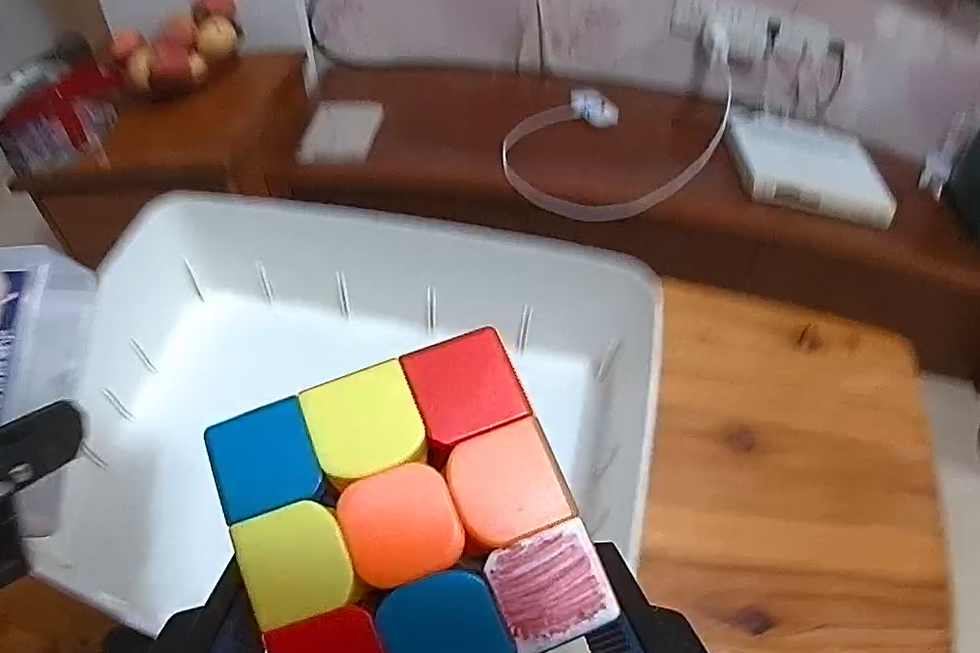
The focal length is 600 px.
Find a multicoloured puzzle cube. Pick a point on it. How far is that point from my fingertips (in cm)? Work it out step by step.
Where the fingertips would meet: pixel (435, 563), depth ~ 12.9 cm
Multicoloured puzzle cube: pixel (402, 520), depth ~ 8.7 cm
Forward = object depth - fingertip depth = 8.7 - 12.9 = -4.2 cm
Right of the fingertips ~ -0.5 cm
Down from the fingertips ~ -1.9 cm
Straight-line distance = sqrt(forward**2 + right**2 + down**2) = sqrt((-4.2)**2 + (-0.5)**2 + (-1.9)**2) = 4.6 cm
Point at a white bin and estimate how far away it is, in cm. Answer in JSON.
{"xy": [325, 259], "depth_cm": 35.1}
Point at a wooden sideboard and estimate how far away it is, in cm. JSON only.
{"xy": [615, 172], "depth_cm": 89.3}
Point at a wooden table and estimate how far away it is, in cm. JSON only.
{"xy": [789, 491], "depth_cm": 31.1}
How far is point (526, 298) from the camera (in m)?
0.332
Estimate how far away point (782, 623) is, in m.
0.270
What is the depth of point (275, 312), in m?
0.392
